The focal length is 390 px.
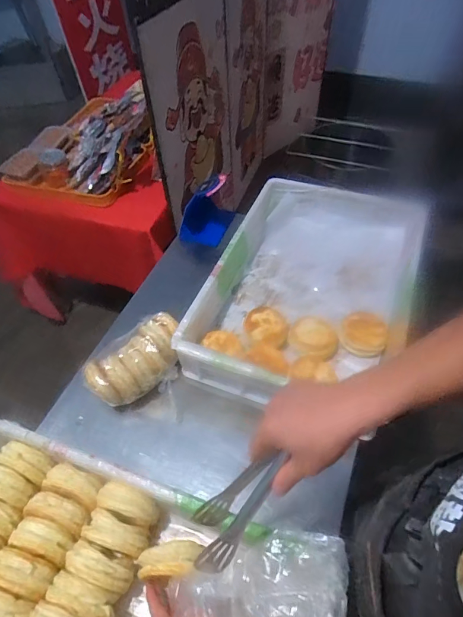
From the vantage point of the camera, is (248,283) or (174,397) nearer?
(174,397)

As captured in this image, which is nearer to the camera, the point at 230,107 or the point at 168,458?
the point at 168,458

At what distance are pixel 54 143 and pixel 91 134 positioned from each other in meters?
0.239

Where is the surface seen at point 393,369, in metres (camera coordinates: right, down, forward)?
(0.165, 0.063, 0.397)

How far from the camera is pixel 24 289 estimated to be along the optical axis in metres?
1.821

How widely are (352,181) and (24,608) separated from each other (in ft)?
7.176

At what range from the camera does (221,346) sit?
812 mm

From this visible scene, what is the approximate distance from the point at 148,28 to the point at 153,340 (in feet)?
2.609

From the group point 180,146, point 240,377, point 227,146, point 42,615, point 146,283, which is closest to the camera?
point 42,615

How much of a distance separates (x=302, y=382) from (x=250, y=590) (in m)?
0.258

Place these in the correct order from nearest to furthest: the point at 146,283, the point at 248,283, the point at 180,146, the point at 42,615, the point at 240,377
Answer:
1. the point at 42,615
2. the point at 240,377
3. the point at 248,283
4. the point at 146,283
5. the point at 180,146

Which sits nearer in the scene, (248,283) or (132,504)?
(132,504)

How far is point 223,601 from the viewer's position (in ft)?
1.571

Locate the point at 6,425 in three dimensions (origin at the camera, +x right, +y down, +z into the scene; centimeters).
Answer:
(-39.3, 20.4, 67.6)

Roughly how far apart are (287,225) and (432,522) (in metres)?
0.828

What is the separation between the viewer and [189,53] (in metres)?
1.205

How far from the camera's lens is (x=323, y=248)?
40.34 inches

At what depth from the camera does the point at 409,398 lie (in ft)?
1.263

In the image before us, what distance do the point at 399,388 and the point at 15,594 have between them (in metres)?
0.597

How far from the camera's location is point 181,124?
1.274 metres

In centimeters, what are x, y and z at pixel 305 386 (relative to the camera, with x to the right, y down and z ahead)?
(8.0, 8.3, 41.4)

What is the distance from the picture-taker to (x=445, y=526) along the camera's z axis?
1.082 feet

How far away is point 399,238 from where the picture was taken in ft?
3.348
